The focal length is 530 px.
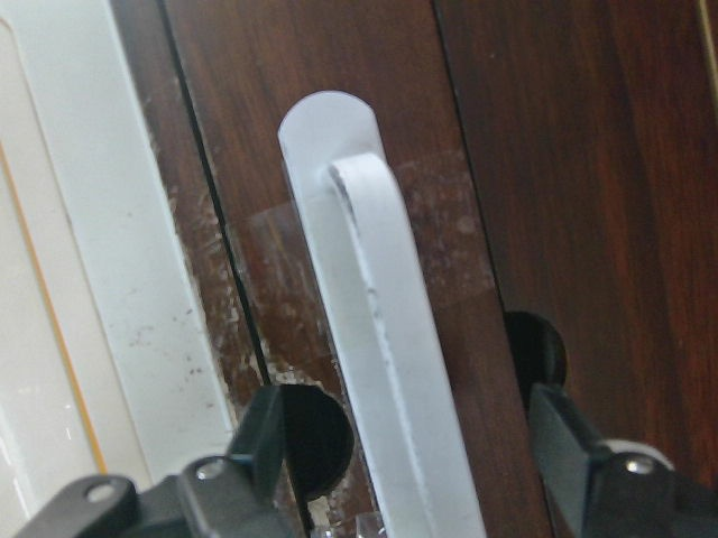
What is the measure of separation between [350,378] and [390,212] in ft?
0.182

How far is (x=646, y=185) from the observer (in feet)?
0.599

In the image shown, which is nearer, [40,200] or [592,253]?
[40,200]

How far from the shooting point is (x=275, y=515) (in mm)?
86

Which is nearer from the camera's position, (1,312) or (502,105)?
(1,312)

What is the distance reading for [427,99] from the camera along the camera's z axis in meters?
0.164

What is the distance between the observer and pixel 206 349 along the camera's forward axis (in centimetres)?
16.0

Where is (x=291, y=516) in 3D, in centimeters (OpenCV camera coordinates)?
(-2.4, 7.7, 16.3)

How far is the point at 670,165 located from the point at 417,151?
0.093m

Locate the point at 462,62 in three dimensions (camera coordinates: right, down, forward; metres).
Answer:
(0.030, -0.065, 0.167)

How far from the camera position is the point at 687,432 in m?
0.192

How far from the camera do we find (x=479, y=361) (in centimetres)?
17.3

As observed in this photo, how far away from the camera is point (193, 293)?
6.14 inches

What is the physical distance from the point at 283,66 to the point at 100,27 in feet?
0.171

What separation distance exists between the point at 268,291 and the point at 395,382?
1.94 inches

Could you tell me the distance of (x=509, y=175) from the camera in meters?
0.172

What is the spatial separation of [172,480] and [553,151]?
14.7cm

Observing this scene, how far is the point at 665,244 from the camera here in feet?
0.609

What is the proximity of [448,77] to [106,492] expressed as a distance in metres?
0.143

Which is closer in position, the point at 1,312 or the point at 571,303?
the point at 1,312

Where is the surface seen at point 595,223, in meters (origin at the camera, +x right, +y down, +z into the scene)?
(0.078, -0.015, 0.179)
